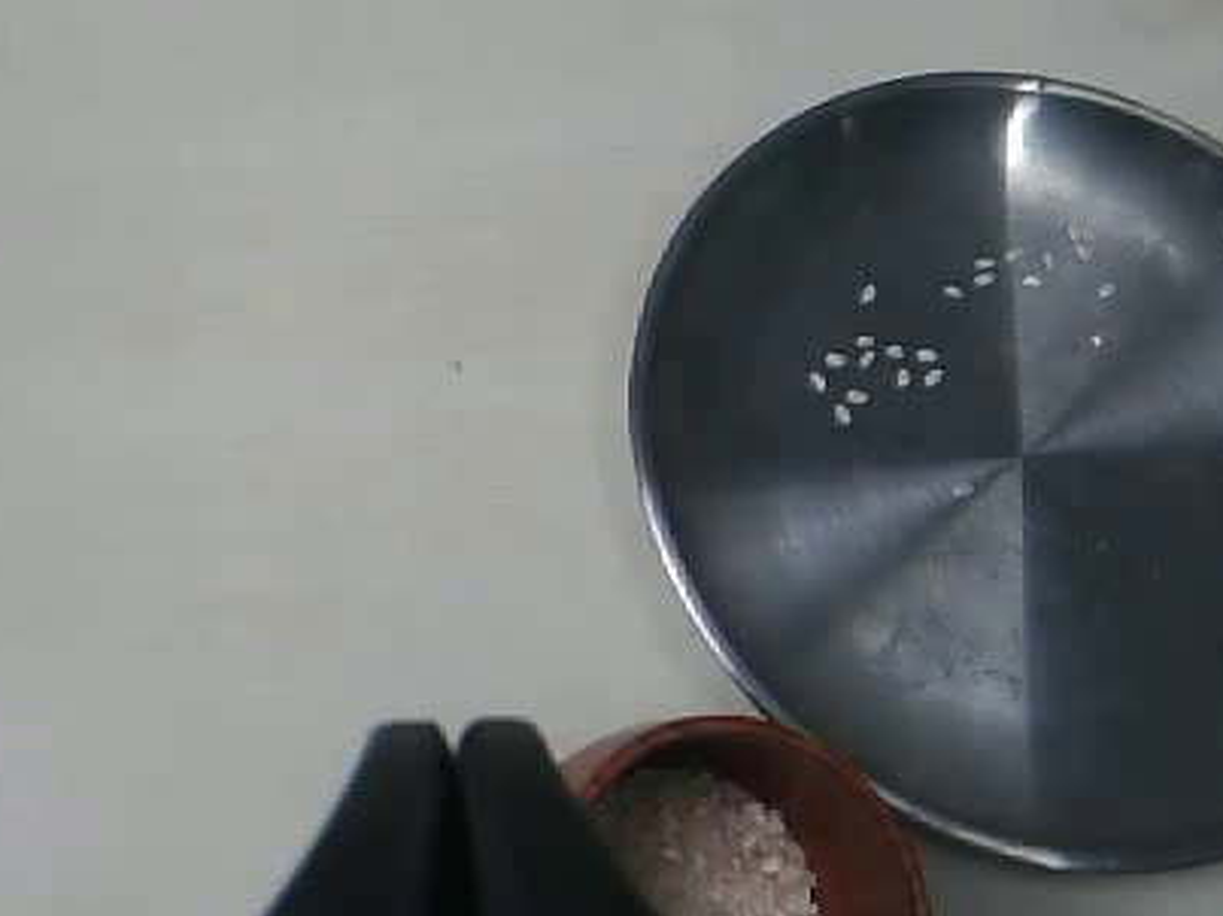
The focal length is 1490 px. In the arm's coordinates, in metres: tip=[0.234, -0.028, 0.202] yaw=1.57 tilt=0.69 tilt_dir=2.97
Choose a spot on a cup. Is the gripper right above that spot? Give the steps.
Cup: at (878, 890)
Where the gripper would land: (297, 896)
Error right in the image ≈ 0.105 m
Error up in the image ≈ 0.002 m
Image right, in the arm's axes = (cos(yaw), sin(yaw)) = (cos(1.57), sin(1.57)) = (0.001, 1.000)
Image up, in the arm's axes = (-sin(yaw), cos(yaw)) = (-1.000, 0.001)
Move = error right × image right + error up × image up = 0.105 × (0.001, 1.000) + 0.002 × (-1.000, 0.001) = (-0.002, 0.105) m
Target = tip + move = (0.234, -0.028) + (-0.002, 0.105) = (0.232, 0.077) m
Length of the move = √((-0.002)² + 0.105²) = 0.105 m
Lined up (within 0.02 m)? 0.105 ≥ 0.02, so no
